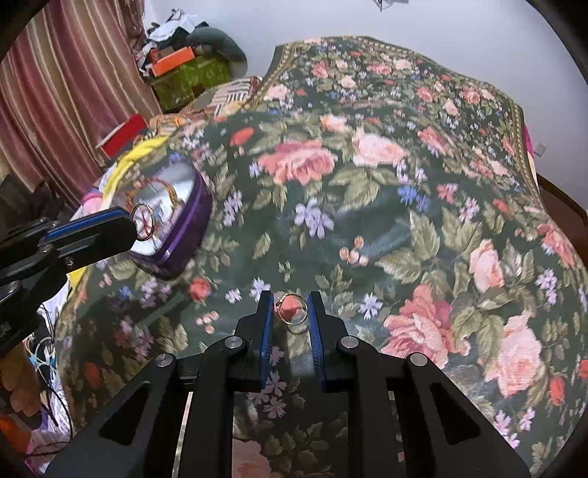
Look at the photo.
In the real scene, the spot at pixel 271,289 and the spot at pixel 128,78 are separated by 1.859m, point to point.
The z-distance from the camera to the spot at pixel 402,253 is 0.129m.
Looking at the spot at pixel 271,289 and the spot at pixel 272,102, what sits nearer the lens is the spot at pixel 271,289.
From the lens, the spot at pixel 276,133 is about 0.196m away.
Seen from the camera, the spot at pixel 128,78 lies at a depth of 0.994m.
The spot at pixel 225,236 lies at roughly 0.174m from the camera.
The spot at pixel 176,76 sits 1.025m from the camera.
